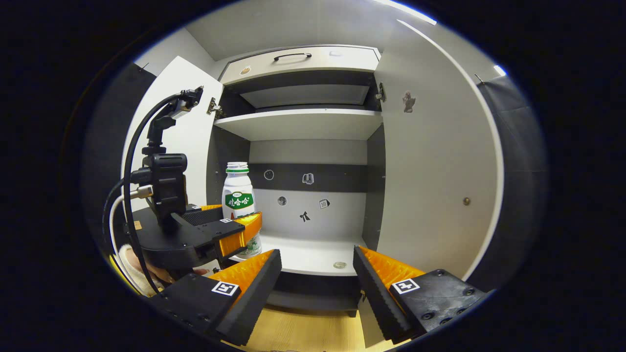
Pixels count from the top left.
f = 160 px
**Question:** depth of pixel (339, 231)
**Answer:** roughly 56.5 centimetres

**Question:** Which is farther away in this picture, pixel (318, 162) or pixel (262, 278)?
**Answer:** pixel (318, 162)

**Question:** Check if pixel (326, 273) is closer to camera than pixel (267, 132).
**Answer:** yes

